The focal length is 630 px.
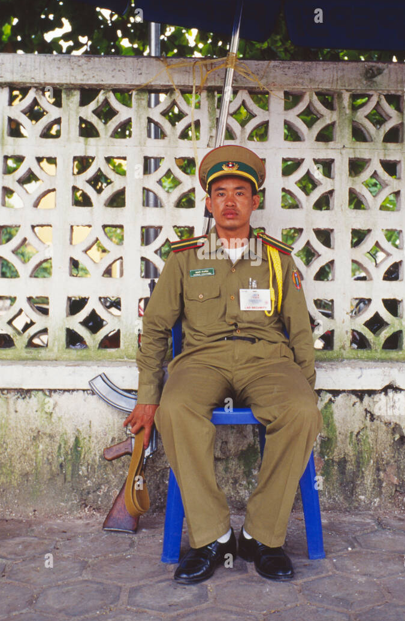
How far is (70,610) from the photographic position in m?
2.35

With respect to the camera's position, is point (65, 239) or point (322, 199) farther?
point (322, 199)

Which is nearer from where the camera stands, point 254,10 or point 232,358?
point 232,358

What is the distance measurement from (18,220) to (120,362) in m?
0.95

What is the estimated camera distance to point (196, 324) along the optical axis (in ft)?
10.0

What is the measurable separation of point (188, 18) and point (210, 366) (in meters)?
2.01

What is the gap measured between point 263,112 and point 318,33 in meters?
0.58

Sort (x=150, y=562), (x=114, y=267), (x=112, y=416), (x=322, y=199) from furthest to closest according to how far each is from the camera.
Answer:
1. (x=114, y=267)
2. (x=322, y=199)
3. (x=112, y=416)
4. (x=150, y=562)

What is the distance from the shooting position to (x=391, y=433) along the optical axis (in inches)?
134

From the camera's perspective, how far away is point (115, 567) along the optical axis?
2.72 meters

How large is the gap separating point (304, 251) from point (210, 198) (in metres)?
2.75

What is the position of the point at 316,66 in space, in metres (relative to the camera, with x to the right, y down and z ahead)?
(0.63, -1.35, 3.40)

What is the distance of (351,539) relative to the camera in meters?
3.01

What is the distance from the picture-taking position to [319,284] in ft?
11.2

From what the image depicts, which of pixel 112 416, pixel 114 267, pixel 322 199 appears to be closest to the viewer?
pixel 112 416

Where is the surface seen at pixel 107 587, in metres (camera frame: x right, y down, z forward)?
(-0.37, 1.08, 2.53)

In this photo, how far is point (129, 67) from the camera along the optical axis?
11.1 ft

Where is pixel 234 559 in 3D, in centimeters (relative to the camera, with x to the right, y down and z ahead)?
(14, 108, 279)

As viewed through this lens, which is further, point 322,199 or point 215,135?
point 322,199

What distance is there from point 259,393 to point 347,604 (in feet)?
2.94

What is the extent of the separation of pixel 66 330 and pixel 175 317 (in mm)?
733

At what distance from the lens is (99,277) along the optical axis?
342 centimetres

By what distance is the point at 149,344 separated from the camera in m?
3.04
